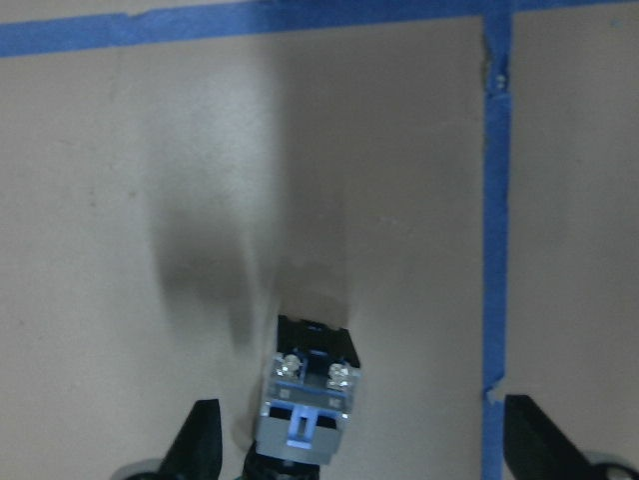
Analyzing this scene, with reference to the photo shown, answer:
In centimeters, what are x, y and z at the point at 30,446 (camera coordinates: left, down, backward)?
(12.3, 8.6, -19.5)

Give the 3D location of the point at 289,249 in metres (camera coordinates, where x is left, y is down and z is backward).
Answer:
(0.013, 0.003, -0.177)

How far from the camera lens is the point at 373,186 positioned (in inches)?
6.74

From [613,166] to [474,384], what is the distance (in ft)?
0.34

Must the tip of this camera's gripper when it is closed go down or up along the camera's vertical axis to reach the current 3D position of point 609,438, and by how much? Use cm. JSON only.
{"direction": "down", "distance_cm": 3.4}

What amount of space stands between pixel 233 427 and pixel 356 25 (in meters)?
0.17

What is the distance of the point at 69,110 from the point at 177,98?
0.120ft

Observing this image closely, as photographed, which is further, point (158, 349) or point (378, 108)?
point (158, 349)

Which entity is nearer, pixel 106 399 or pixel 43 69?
pixel 43 69

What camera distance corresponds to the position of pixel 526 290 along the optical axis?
0.617 ft

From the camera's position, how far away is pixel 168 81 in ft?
0.51

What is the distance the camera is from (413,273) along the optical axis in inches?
7.20

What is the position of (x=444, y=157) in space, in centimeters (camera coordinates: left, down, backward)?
(-4.5, -3.1, -17.0)

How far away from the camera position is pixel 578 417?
209 mm

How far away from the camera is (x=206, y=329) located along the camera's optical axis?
18.4 centimetres

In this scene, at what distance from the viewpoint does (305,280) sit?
181 millimetres

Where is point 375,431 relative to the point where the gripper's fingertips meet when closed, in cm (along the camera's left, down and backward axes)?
(-1.1, 2.6, -4.4)

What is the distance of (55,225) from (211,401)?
0.09 m

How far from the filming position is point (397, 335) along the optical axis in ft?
0.63

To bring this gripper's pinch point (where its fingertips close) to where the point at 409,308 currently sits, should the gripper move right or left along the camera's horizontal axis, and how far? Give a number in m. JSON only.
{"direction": "right", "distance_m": 0.023}

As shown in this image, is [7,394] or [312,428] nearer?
[312,428]

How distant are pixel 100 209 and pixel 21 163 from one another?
30mm

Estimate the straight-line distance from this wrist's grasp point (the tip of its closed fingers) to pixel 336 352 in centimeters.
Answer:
2.0

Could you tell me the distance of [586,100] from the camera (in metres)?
0.17

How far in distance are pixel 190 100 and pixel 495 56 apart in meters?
0.11
